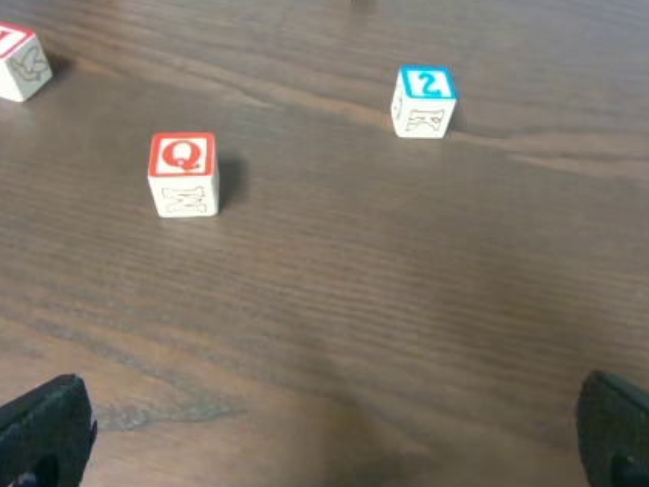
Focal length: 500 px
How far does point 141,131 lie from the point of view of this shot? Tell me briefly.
0.290 metres, roughly.

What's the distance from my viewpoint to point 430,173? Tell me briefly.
0.288 metres from the camera.

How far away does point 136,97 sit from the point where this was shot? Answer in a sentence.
Its depth is about 0.306 metres.

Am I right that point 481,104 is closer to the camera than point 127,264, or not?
No.

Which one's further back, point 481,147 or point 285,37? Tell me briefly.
Point 285,37.

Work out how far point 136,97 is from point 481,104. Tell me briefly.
0.222 metres

